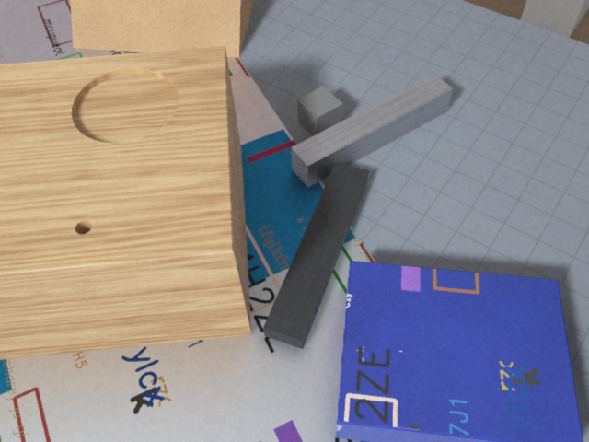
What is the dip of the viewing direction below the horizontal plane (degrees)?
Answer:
55
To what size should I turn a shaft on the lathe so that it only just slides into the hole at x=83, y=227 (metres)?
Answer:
0.006
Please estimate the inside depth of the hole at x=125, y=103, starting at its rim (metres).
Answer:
0.003
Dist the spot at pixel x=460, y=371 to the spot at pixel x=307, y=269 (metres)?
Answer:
0.079
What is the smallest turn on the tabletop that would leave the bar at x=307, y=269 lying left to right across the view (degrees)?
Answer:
69
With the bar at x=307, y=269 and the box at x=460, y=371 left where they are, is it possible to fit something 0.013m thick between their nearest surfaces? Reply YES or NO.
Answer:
NO.
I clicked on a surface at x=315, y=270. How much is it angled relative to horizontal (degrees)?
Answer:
0
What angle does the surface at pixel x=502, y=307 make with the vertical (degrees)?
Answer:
90
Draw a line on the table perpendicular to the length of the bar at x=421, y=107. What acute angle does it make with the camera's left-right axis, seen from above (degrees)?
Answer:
59
